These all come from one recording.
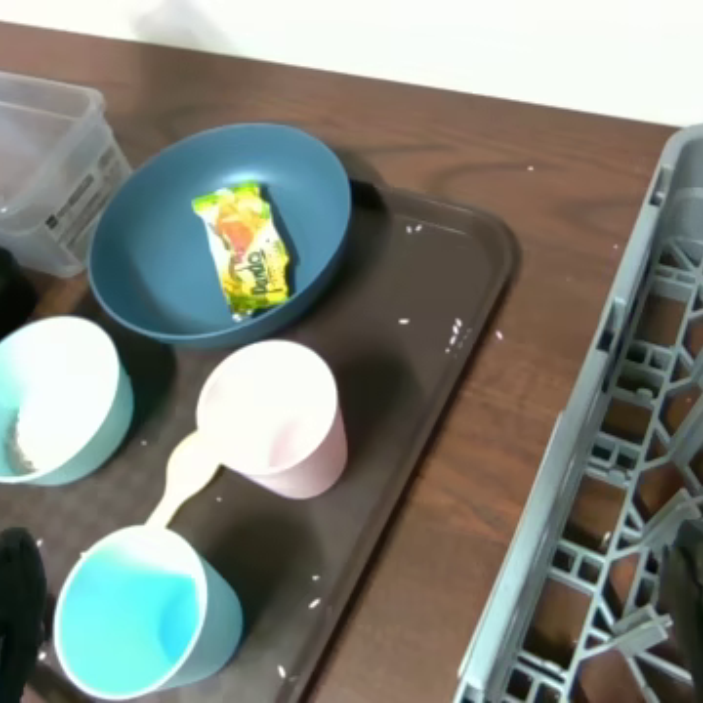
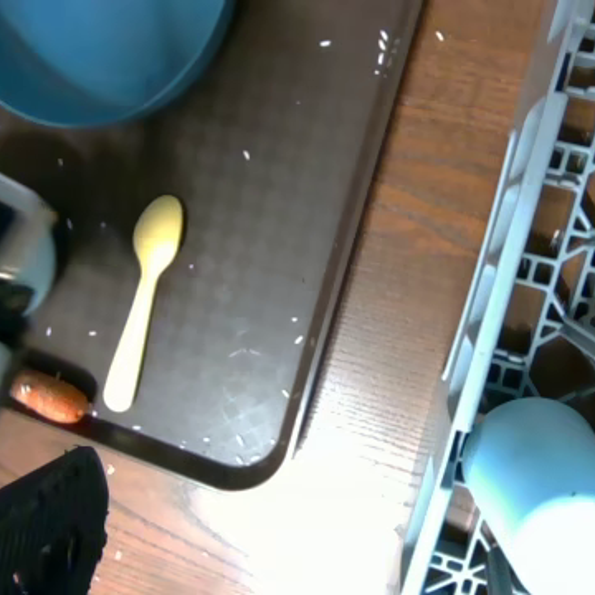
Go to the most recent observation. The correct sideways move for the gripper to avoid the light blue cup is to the right.
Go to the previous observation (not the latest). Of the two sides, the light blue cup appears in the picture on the left.
